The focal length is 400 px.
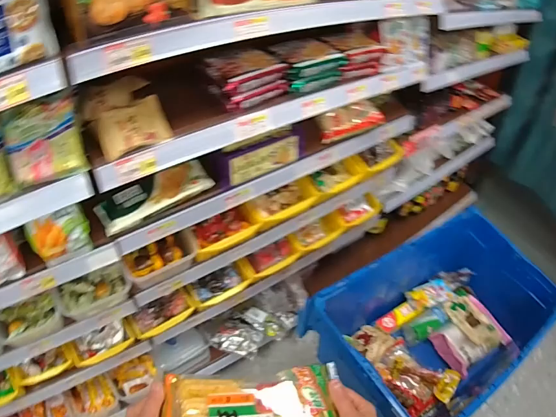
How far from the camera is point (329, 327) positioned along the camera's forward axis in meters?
0.771

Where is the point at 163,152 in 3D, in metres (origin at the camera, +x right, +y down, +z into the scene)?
(-0.194, -0.093, 0.648)

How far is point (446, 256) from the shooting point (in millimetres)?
1108

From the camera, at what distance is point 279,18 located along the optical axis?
0.607 m

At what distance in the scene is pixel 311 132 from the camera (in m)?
0.915

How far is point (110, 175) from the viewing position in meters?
0.605

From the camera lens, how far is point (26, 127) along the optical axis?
1.735 feet

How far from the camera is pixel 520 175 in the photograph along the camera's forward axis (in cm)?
170.7

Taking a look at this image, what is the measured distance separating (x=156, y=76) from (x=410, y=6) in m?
0.594

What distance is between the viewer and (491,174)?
6.060ft

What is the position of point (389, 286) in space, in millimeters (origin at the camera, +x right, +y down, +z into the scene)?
(294, 210, 1013)

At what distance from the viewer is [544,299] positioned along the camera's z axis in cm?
85.4

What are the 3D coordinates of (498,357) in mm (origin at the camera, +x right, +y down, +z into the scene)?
(620, 432, 945)

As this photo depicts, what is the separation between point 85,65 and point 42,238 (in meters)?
0.306

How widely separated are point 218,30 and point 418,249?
28.75 inches

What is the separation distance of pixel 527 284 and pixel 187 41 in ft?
3.303
